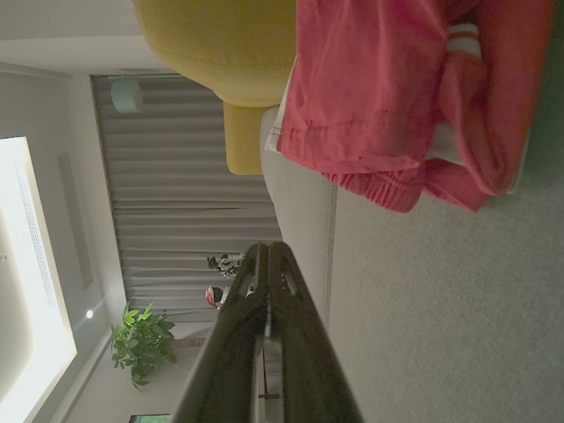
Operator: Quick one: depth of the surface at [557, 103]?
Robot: roughly 13cm
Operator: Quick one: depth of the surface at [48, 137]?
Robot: roughly 319cm
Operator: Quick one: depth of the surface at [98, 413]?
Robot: roughly 302cm
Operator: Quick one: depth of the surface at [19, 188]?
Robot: roughly 273cm
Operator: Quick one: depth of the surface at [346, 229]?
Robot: roughly 38cm
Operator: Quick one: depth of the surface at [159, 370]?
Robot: roughly 356cm
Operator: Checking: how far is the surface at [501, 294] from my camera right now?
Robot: roughly 16cm
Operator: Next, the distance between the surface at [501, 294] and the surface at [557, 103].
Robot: roughly 8cm
